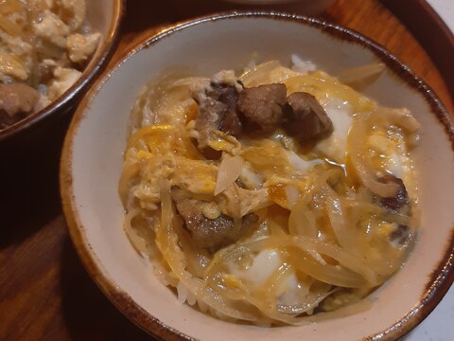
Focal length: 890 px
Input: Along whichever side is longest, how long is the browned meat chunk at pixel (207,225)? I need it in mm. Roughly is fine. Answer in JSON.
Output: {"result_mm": 28}
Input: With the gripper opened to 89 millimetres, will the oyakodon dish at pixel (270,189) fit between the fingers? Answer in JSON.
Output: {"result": false}
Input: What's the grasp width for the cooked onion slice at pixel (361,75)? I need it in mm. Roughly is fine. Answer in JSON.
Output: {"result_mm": 9}
